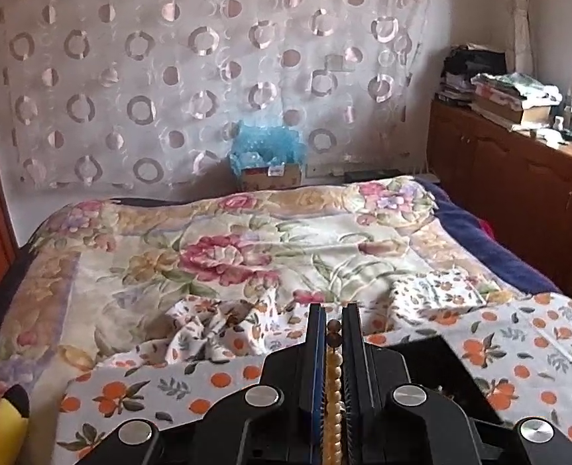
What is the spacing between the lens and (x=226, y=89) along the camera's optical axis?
1.957 metres

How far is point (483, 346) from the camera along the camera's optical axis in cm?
44.1

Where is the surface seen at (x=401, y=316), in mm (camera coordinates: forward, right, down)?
(783, 228, 171)

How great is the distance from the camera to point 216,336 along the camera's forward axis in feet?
2.544

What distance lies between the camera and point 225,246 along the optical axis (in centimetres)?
122.5

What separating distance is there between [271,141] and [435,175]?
991 millimetres

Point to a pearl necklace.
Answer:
[333,434]

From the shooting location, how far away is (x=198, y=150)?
6.758 ft

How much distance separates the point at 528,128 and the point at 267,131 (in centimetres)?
129.7

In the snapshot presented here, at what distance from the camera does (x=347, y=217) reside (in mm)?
1380

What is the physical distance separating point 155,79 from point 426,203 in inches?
54.57

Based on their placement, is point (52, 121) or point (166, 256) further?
point (52, 121)

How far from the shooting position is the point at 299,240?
4.135ft

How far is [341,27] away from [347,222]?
1161mm

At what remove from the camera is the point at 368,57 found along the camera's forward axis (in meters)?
1.986

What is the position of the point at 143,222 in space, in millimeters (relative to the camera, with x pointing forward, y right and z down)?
(1334, -487, -29)

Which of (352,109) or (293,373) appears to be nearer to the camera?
(293,373)

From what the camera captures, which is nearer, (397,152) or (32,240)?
(32,240)
